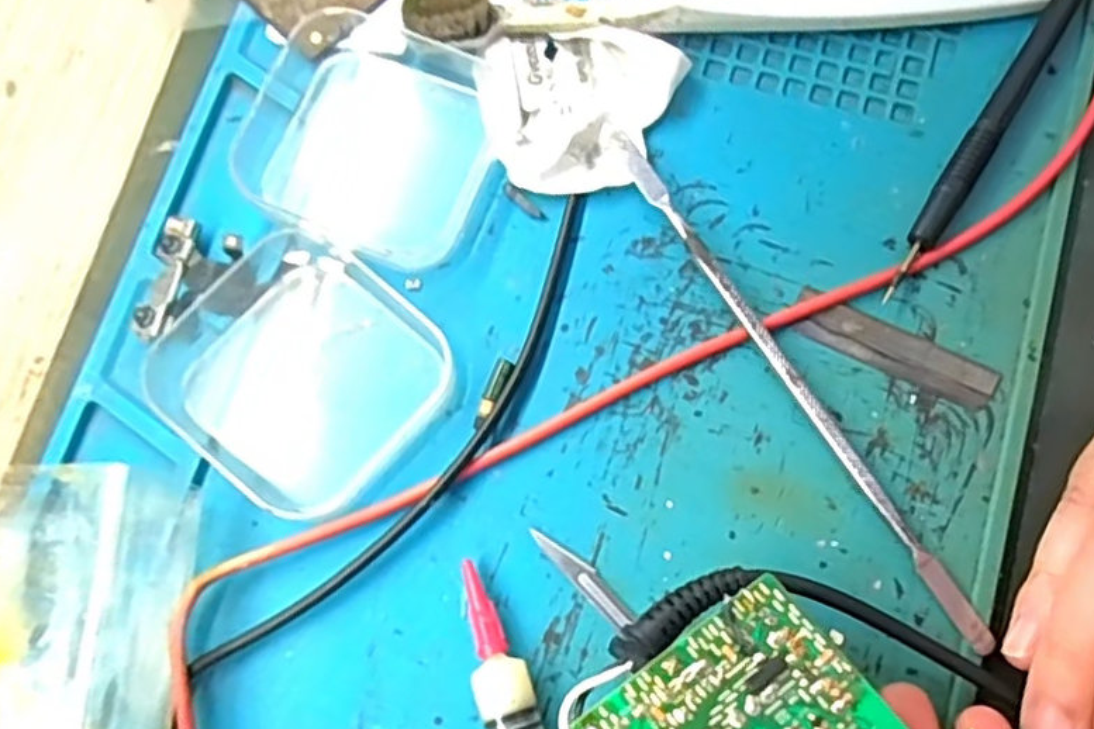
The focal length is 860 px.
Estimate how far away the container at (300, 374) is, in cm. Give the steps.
Edges: (206, 287), (397, 461)
Physical size ~ 6.9 cm
Size in the image = sqrt((397 - 206)**2 + (461 - 287)**2) = 258 px
Depth = focal length * physical size / size in the image = 860 * 6.9 / 258 = 23.0 cm
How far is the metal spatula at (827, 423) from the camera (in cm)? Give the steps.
Edges: (613, 130), (990, 654)
Physical size ~ 17.2 cm
Size in the image = sqrt((990 - 613)**2 + (654 - 130)**2) = 646 px
Depth = focal length * physical size / size in the image = 860 * 17.2 / 646 = 22.9 cm
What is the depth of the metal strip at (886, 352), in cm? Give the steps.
Edges: (813, 315), (994, 396)
Physical size ~ 5.4 cm
Size in the image = sqrt((994 - 813)**2 + (396 - 315)**2) = 198 px
Depth = focal length * physical size / size in the image = 860 * 5.4 / 198 = 23.5 cm
